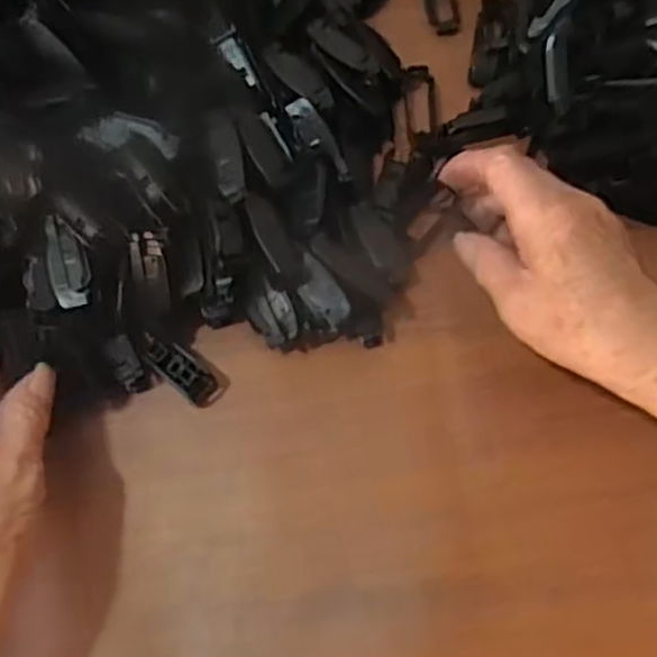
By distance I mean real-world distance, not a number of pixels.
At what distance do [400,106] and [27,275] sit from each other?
8.88 inches

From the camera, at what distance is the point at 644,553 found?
1.157 ft

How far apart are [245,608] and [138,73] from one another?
26.0 centimetres

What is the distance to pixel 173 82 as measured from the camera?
388mm

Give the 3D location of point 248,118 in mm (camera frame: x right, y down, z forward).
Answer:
(-39, -104, 387)

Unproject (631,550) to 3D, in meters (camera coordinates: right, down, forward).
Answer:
(0.137, 0.101, 0.354)

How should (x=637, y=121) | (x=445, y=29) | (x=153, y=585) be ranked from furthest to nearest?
1. (x=445, y=29)
2. (x=637, y=121)
3. (x=153, y=585)

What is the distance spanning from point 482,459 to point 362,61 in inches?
8.51

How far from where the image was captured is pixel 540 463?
370mm

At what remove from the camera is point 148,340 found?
387 mm

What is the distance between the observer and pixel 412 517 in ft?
1.205

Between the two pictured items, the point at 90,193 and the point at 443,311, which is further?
the point at 443,311

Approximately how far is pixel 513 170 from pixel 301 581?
0.686 ft

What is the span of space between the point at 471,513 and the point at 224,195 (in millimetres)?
190

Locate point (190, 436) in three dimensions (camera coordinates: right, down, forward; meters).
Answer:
(-0.067, 0.053, 0.382)

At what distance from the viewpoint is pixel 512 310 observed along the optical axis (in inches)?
13.72

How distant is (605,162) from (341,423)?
0.194 m

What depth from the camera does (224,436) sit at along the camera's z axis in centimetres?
38.3

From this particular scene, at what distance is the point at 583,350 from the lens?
0.330m

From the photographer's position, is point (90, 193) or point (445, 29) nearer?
point (90, 193)

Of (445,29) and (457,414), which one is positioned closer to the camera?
(457,414)

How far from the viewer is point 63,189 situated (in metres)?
0.370

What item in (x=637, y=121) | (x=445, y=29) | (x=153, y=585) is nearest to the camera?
(x=153, y=585)
